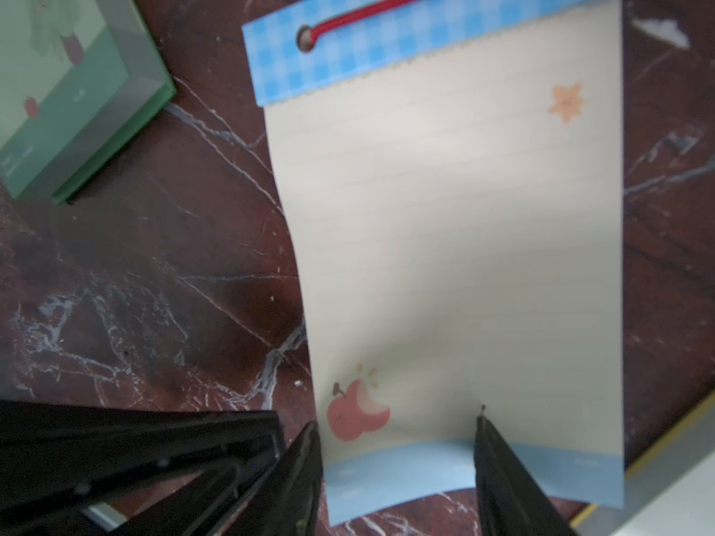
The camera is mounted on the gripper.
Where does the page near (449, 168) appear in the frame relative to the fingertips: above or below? In the frame, the page near (449, 168) is above the fingertips.
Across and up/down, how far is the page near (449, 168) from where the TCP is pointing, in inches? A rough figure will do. 1 inch right and 3 inches up should do it.
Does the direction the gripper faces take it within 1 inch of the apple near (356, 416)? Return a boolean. true
